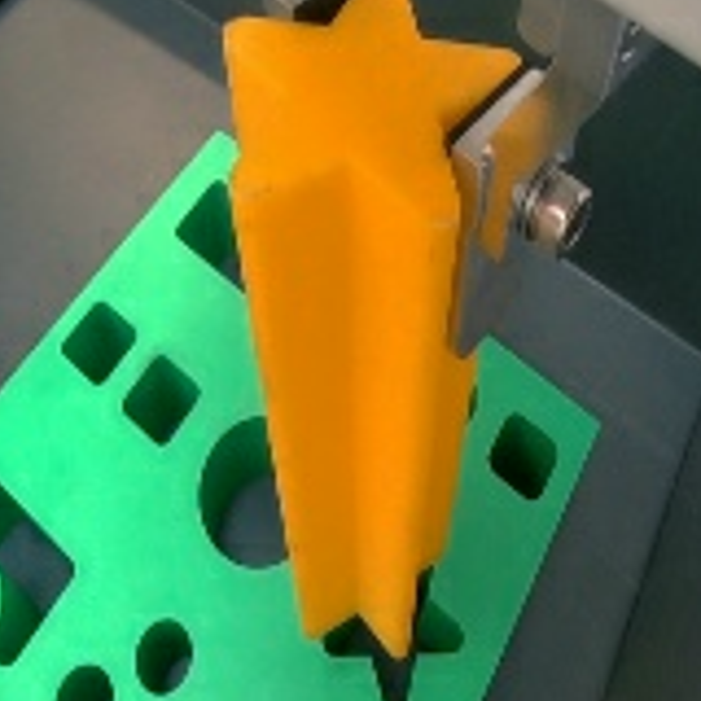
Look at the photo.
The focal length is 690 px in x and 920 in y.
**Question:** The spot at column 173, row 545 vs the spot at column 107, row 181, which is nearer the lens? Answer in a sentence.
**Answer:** When the spot at column 173, row 545 and the spot at column 107, row 181 are compared by distance to the camera, the closer is the spot at column 173, row 545.

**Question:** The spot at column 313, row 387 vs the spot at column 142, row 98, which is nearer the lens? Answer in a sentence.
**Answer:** When the spot at column 313, row 387 and the spot at column 142, row 98 are compared by distance to the camera, the closer is the spot at column 313, row 387.

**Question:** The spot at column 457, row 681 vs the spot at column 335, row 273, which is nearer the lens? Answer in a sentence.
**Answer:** When the spot at column 457, row 681 and the spot at column 335, row 273 are compared by distance to the camera, the closer is the spot at column 335, row 273.

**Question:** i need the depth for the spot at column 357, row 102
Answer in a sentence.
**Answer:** The distance from the camera to the spot at column 357, row 102 is 12.0cm.

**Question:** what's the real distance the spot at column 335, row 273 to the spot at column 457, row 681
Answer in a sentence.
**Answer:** distance from the spot at column 335, row 273 to the spot at column 457, row 681 is roughly 18.4cm

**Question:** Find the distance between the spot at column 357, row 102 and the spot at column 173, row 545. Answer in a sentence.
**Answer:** The straight-line distance between the spot at column 357, row 102 and the spot at column 173, row 545 is 20.4cm.

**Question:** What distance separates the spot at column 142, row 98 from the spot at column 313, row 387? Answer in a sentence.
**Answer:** The direct distance between the spot at column 142, row 98 and the spot at column 313, row 387 works out to 35.9cm.

